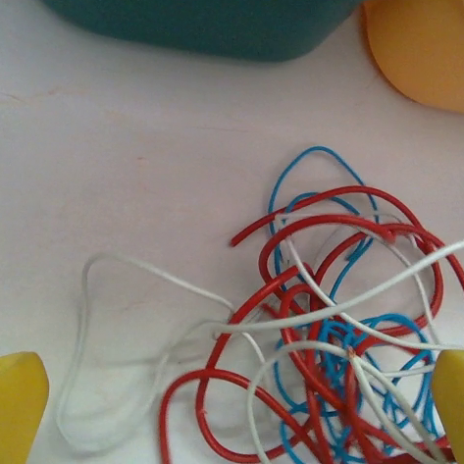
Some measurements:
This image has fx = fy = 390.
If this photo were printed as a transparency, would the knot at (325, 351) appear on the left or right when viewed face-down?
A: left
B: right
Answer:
A
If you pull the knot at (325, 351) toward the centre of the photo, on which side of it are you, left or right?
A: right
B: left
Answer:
B
